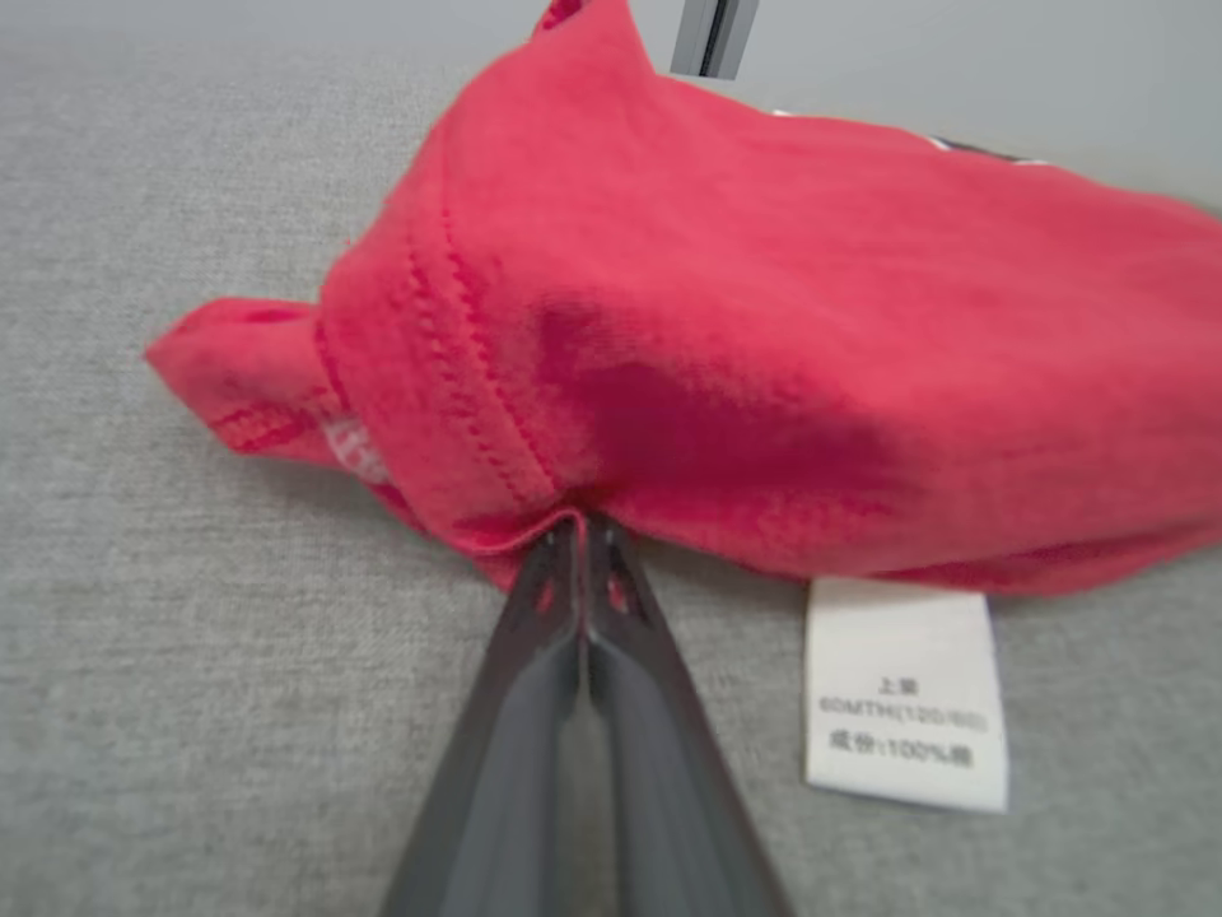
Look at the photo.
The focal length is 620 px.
the label at column 906, row 696 physical width = 3 cm
the label at column 906, row 696 distance from lens = 9 cm
